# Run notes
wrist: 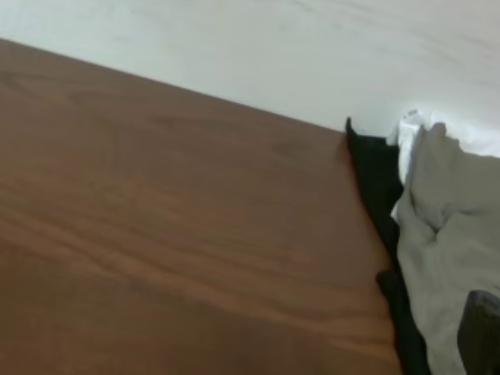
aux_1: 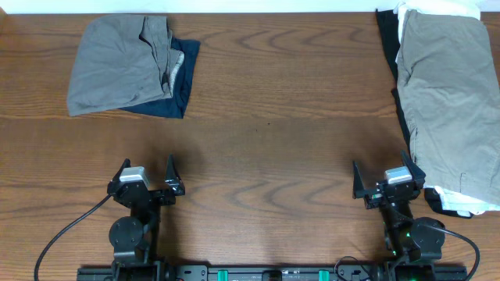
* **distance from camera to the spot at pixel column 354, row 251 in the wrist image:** 42.3 centimetres
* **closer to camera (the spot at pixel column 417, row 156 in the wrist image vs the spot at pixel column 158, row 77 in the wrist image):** the spot at pixel column 417, row 156 in the wrist image
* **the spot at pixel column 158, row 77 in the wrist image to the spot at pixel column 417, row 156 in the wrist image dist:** 33.9 centimetres
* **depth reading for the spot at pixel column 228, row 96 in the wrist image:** 62.6 centimetres
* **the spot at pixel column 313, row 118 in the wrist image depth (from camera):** 62.7 centimetres
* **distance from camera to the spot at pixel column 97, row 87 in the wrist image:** 56.2 centimetres
